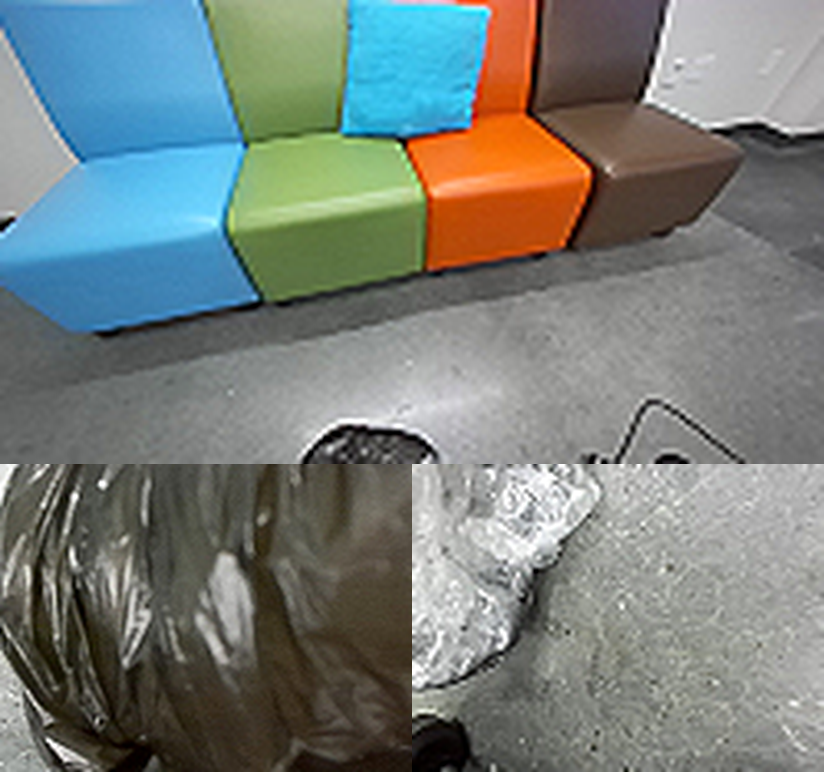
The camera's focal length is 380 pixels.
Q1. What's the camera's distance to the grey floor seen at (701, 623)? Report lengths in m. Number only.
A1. 0.343

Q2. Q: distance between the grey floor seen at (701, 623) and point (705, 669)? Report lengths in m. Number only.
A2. 0.042

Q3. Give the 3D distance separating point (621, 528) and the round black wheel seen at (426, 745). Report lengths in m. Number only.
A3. 0.437

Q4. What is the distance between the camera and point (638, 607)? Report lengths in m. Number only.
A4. 0.374

